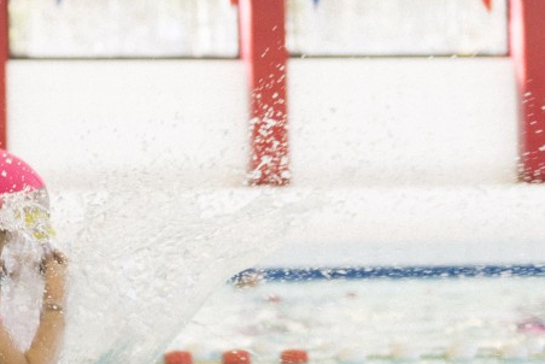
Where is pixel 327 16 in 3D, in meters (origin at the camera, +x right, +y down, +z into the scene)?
(0.49, -1.48, 11.43)

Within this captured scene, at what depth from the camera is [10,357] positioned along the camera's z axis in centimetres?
258

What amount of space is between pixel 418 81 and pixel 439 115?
14.0 inches

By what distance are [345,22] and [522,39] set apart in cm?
158

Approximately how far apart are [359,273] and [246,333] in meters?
3.81

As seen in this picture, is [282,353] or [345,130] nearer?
[282,353]

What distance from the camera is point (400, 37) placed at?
11489 millimetres

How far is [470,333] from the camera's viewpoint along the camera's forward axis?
5.64 metres

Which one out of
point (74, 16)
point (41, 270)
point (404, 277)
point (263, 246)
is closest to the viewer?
point (41, 270)

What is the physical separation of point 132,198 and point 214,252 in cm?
27

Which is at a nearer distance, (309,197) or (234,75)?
(309,197)

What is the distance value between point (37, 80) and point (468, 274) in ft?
13.6

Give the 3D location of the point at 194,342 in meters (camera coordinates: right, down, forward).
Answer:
(-0.32, 0.67, 5.30)

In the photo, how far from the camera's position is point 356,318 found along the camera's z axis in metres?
6.47

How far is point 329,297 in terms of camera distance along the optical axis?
796 cm

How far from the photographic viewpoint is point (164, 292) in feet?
10.5

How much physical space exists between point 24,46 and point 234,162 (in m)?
2.09

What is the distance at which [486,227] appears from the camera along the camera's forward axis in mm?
10145

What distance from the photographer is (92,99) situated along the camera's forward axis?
36.5 feet

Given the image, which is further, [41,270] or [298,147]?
[298,147]

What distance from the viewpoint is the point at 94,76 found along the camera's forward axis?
36.5 feet

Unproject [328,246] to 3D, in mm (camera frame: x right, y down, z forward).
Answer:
(423, 487, 9614)

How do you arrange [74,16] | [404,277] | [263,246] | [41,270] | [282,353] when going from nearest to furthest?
[41,270]
[263,246]
[282,353]
[404,277]
[74,16]
